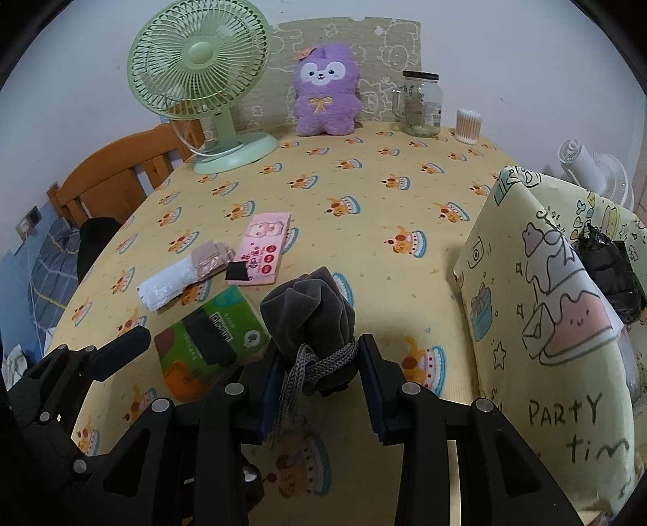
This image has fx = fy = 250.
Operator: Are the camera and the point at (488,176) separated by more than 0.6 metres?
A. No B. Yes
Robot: A. No
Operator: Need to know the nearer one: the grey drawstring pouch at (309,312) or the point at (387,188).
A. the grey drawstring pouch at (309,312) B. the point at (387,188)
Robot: A. the grey drawstring pouch at (309,312)
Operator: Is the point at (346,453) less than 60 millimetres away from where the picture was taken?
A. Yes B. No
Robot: B. No
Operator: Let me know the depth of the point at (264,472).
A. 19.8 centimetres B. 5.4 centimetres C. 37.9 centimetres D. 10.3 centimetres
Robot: D. 10.3 centimetres
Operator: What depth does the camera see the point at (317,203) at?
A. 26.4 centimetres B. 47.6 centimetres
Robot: A. 26.4 centimetres
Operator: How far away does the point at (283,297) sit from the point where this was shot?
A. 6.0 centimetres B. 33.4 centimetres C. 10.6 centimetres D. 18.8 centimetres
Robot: C. 10.6 centimetres
